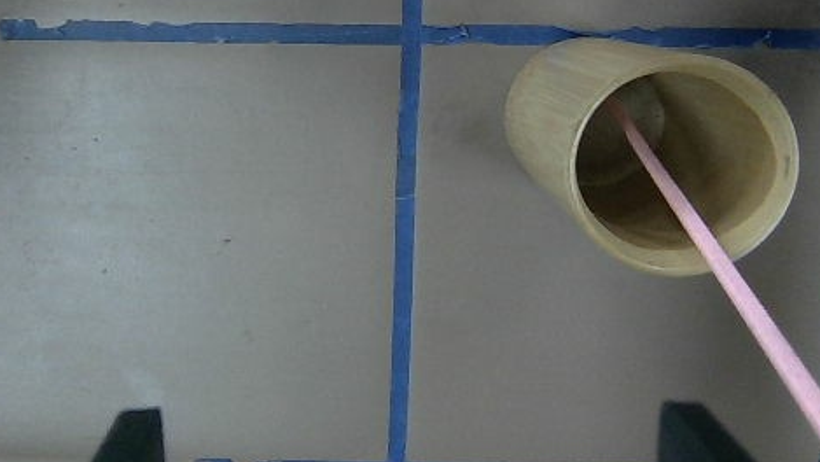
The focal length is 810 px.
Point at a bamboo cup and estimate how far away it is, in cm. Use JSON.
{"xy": [717, 126], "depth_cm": 34.4}
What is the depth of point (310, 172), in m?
0.42
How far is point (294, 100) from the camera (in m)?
0.42
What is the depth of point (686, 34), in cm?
40.8
